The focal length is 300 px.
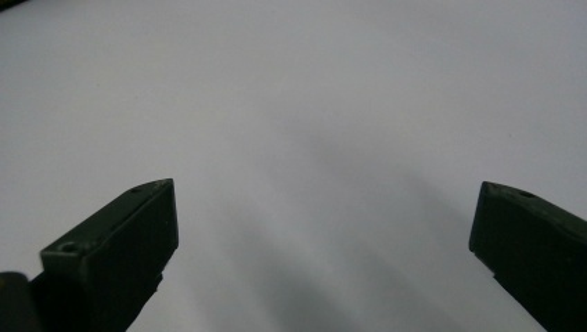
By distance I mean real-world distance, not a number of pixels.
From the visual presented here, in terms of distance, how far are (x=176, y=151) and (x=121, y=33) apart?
140 mm

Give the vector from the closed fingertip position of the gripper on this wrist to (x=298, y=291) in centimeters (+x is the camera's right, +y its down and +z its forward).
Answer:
(-0.6, 4.5, 1.5)

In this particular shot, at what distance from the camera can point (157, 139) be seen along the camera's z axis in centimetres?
17.9

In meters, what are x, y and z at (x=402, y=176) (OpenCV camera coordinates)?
(0.056, 0.005, 0.152)

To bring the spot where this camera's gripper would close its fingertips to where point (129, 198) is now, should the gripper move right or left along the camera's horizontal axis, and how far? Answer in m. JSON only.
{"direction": "left", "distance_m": 0.050}

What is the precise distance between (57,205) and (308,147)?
0.139 meters

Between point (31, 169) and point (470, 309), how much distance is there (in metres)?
0.237

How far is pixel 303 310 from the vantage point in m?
0.123

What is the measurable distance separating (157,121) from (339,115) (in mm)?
113

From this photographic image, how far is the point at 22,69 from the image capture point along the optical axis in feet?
0.741

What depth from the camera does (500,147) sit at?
15.6 cm

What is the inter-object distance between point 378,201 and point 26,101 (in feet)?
0.794

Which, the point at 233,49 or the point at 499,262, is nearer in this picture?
the point at 499,262

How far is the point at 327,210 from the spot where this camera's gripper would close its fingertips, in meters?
0.037

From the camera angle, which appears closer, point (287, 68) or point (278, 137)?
point (278, 137)

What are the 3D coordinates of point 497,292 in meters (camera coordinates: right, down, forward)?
(0.083, 0.051, 0.120)

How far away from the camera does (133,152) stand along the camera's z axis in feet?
0.574

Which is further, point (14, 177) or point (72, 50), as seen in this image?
point (72, 50)

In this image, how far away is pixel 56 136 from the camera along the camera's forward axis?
0.614ft

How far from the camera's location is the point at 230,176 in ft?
0.528

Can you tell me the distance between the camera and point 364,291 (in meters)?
0.125

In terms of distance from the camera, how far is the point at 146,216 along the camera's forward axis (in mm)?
73

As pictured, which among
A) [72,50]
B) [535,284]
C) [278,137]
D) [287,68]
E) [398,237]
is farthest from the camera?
[72,50]

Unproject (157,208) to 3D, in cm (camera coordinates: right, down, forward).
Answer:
(-3.5, 1.1, 7.8)

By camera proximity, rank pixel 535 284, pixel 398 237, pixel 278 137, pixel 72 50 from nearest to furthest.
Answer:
pixel 535 284 < pixel 398 237 < pixel 278 137 < pixel 72 50

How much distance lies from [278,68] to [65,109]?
14.5 cm

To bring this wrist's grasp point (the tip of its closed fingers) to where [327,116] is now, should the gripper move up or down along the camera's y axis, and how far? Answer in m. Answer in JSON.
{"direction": "up", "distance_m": 0.038}
